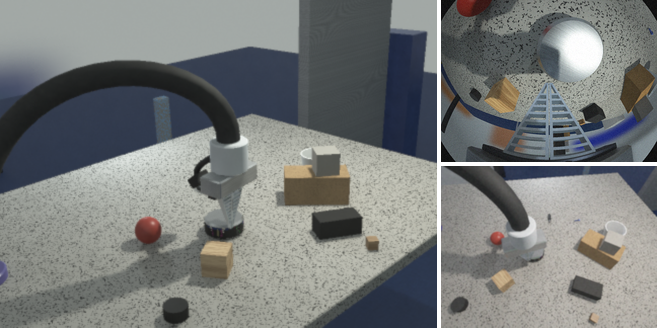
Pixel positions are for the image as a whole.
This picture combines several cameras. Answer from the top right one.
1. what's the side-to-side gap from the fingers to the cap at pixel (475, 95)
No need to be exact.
23 cm left or so.
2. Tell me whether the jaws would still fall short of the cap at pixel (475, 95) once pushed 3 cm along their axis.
nope
